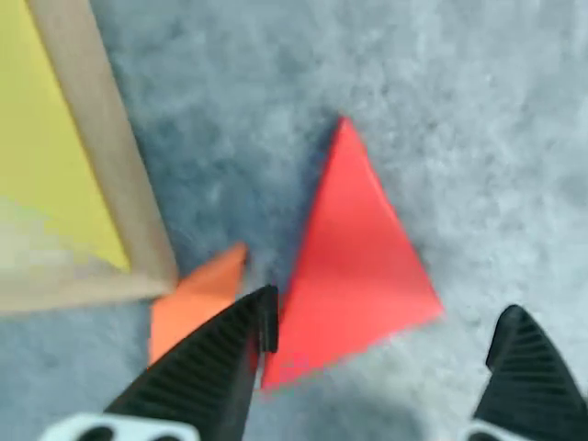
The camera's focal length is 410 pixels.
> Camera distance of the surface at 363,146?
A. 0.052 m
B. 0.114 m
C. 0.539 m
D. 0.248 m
B
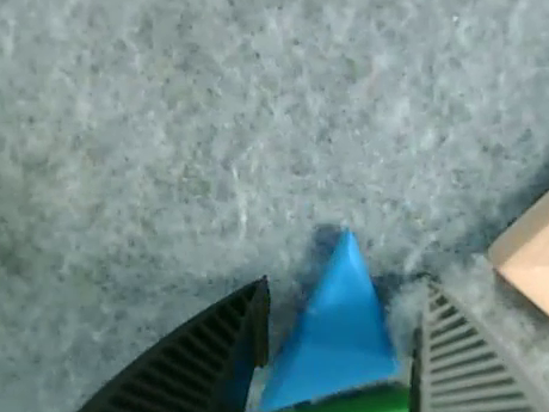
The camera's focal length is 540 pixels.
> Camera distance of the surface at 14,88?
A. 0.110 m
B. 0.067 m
A
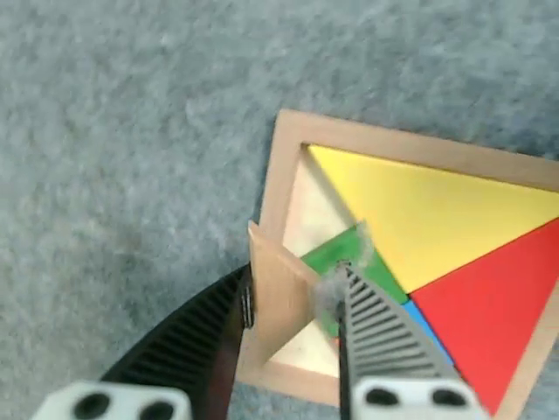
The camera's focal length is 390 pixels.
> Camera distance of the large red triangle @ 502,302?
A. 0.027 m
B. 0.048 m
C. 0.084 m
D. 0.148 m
D
